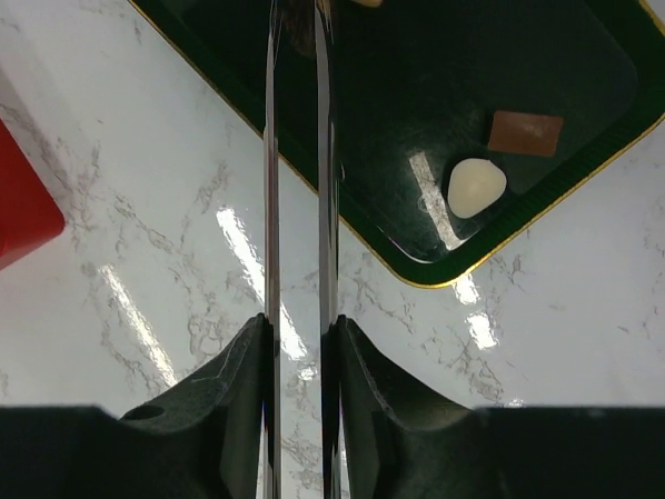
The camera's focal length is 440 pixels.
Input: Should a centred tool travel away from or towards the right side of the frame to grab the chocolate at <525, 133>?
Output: Towards.
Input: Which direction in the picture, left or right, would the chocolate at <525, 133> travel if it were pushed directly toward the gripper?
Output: Left.
